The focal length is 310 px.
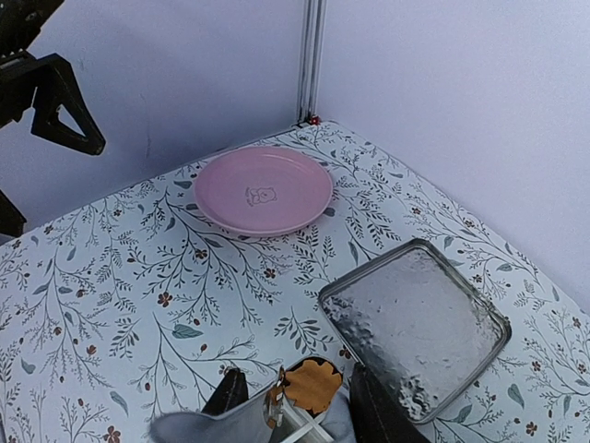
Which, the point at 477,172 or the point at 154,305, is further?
the point at 477,172

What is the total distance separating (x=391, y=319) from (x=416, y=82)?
1.236 feet

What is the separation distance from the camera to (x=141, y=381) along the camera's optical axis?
0.255 meters

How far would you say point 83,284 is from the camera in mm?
325

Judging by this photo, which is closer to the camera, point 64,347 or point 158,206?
point 64,347

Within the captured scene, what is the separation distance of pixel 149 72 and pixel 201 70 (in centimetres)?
9.4

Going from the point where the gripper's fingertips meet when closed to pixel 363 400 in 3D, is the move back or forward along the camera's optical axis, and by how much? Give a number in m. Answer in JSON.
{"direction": "back", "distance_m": 0.022}

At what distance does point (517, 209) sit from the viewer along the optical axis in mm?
400

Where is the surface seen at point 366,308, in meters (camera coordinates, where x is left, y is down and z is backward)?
(-0.078, 0.098, -0.333)

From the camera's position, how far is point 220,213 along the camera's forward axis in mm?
424

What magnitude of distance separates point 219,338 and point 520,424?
13.42 inches

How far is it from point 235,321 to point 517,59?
1.595ft

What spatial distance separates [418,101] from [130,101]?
0.478m

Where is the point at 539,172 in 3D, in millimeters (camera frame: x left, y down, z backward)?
(-347, -68, -351)

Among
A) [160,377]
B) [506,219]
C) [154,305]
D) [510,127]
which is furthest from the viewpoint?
[506,219]

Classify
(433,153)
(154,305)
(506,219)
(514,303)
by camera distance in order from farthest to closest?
(433,153) → (506,219) → (514,303) → (154,305)

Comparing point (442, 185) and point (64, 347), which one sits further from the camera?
point (442, 185)

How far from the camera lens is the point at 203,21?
433 mm

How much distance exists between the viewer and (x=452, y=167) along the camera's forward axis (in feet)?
1.558

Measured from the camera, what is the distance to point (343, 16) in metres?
0.508

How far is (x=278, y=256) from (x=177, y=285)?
0.128 m

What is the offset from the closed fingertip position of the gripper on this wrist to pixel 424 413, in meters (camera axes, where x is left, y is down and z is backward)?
(-0.122, 0.134, -0.153)

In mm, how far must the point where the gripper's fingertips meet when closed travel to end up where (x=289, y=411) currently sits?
140

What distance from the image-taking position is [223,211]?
0.428 m

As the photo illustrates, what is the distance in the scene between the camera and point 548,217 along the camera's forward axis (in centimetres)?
35.9

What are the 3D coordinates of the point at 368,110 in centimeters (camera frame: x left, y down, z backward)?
(-13.9, -21.1, -57.1)

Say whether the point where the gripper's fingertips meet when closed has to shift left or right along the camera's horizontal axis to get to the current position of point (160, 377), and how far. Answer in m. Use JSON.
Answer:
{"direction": "left", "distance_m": 0.133}
